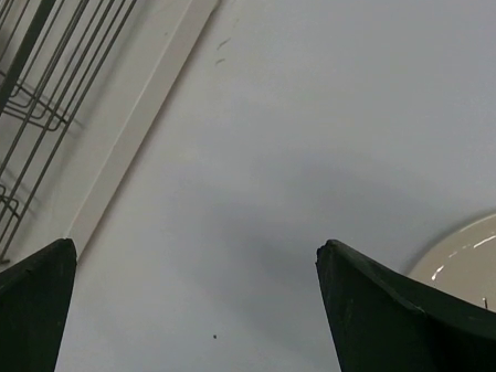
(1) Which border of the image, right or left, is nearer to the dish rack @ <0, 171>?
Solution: left
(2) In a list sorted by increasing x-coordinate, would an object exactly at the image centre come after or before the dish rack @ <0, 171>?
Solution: after
